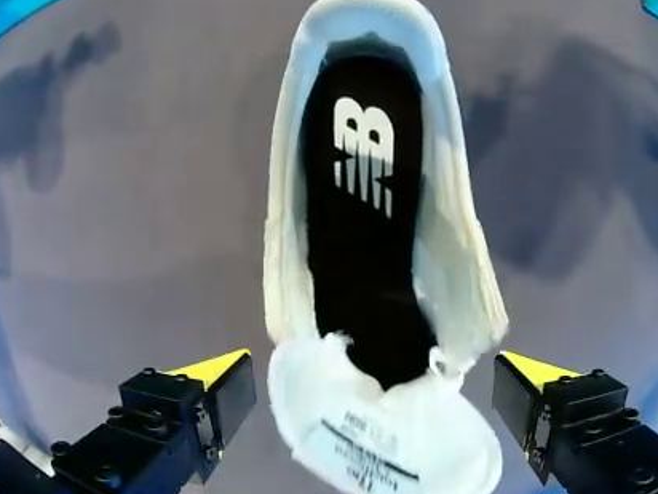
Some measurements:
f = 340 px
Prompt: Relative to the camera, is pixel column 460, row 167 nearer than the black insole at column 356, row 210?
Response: yes

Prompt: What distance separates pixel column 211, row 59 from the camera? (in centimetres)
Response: 18.7 centimetres

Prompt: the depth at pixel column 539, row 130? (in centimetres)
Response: 18.5 centimetres

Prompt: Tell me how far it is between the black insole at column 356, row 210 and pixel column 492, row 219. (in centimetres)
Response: 10.2 centimetres

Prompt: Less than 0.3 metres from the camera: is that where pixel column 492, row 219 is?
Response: yes

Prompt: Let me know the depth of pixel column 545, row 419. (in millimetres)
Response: 68 millimetres

